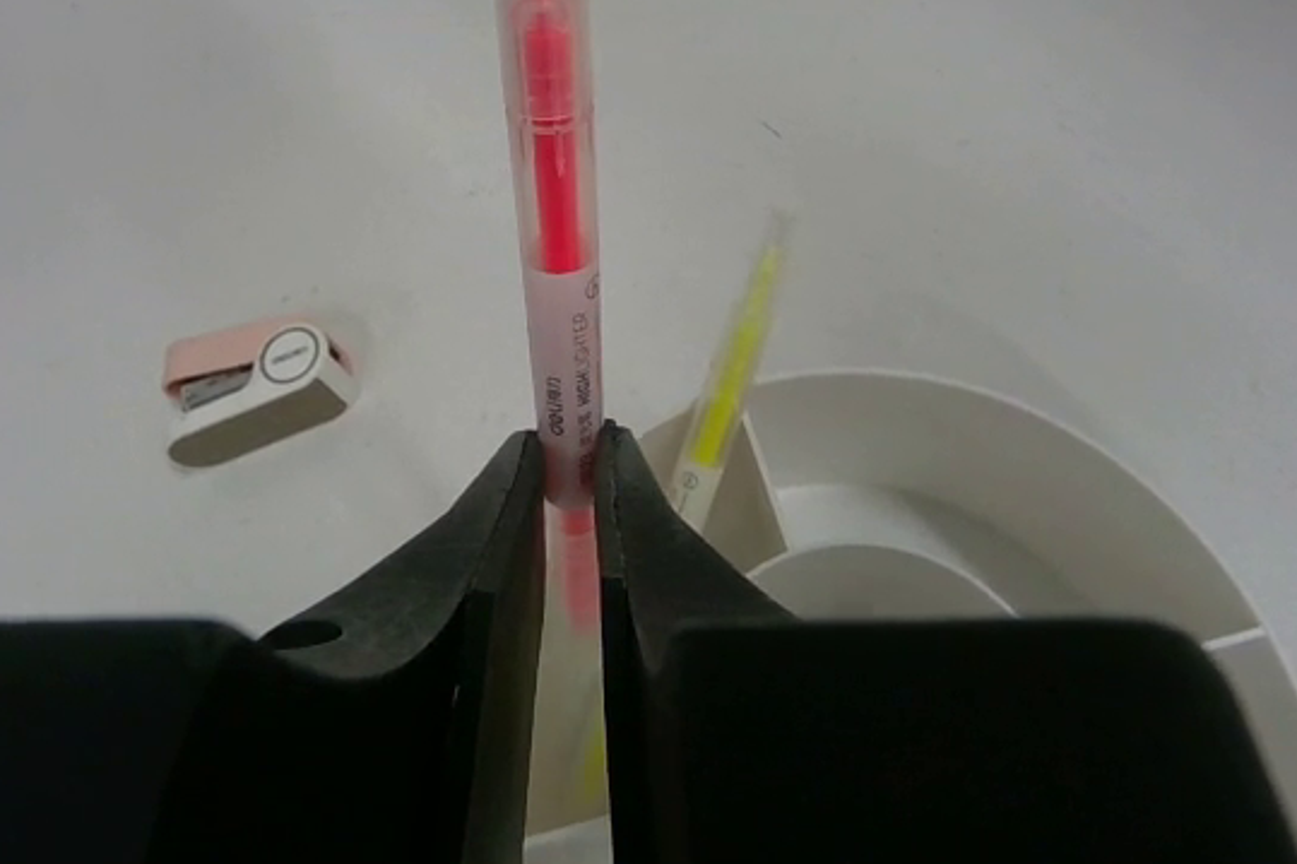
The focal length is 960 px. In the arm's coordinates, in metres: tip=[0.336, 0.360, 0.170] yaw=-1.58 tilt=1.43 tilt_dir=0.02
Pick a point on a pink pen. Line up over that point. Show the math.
Pink pen: at (569, 359)
Spot straight below the gripper: (575, 451)
Error right in the image ~ 0.005 m
Error up in the image ~ 0.001 m
Image right, in the arm's axes = (cos(yaw), sin(yaw)) = (cos(-1.58), sin(-1.58)) = (-0.009, -1.000)
Image up, in the arm's axes = (-sin(yaw), cos(yaw)) = (1.000, -0.009)
Move = error right * image right + error up * image up = 0.005 * (-0.009, -1.000) + 0.001 * (1.000, -0.009) = (0.001, -0.005) m
Goal = tip + move = (0.336, 0.360) + (0.001, -0.005) = (0.337, 0.355) m
Distance to move = sqrt(0.001**2 + (-0.005)**2) = 0.005 m
Lined up to begin with (within 0.02 m)? 0.005 < 0.02, so yes
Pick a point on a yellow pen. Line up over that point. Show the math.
Yellow pen: at (703, 460)
Spot straight below the gripper: (575, 451)
Error right in the image ~ 0.016 m
Error up in the image ~ 0.018 m
Image right, in the arm's axes = (cos(yaw), sin(yaw)) = (cos(-1.58), sin(-1.58)) = (-0.009, -1.000)
Image up, in the arm's axes = (-sin(yaw), cos(yaw)) = (1.000, -0.009)
Move = error right * image right + error up * image up = 0.016 * (-0.009, -1.000) + 0.018 * (1.000, -0.009) = (0.018, -0.016) m
Goal = tip + move = (0.336, 0.360) + (0.018, -0.016) = (0.354, 0.344) m
Distance to move = sqrt(0.018**2 + (-0.016)**2) = 0.024 m
Lined up to begin with (within 0.02 m)? 0.024 >= 0.02, so no
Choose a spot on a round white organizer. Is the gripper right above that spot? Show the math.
Round white organizer: at (884, 496)
Spot straight below the gripper: (575, 451)
Error right in the image ~ 0.057 m
Error up in the image ~ 0.026 m, ignoring height (the point only appears below the landing spot because of the viewpoint)
Image right, in the arm's axes = (cos(yaw), sin(yaw)) = (cos(-1.58), sin(-1.58)) = (-0.009, -1.000)
Image up, in the arm's axes = (-sin(yaw), cos(yaw)) = (1.000, -0.009)
Move = error right * image right + error up * image up = 0.057 * (-0.009, -1.000) + 0.026 * (1.000, -0.009) = (0.025, -0.057) m
Goal = tip + move = (0.336, 0.360) + (0.025, -0.057) = (0.361, 0.303) m
Distance to move = sqrt(0.025**2 + (-0.057)**2) = 0.062 m
Lined up (within 0.02 m)? 0.062 >= 0.02, so no
